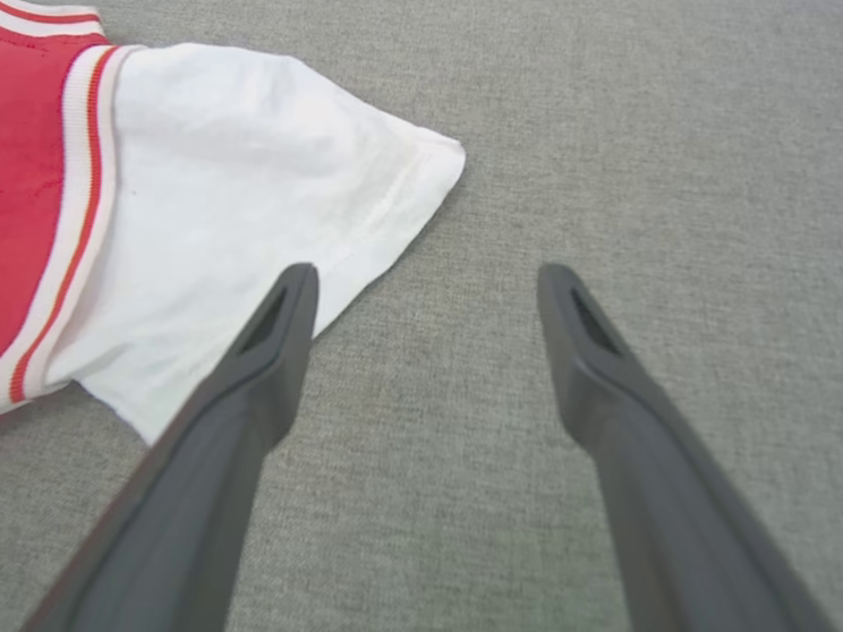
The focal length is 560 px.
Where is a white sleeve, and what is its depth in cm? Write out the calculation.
Position in the image: (274, 176)
Edges: (134, 426), (315, 72)
Span in the image = sqrt((315 - 134)^2 + (426 - 72)^2) = 398 px
True span ≈ 13.2 cm
Depth = focal length * true span / span in the image = 560 * 13.2 / 398 = 18.6 cm
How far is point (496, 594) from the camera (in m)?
0.14
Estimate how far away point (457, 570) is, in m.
0.14
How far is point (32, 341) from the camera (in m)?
0.16
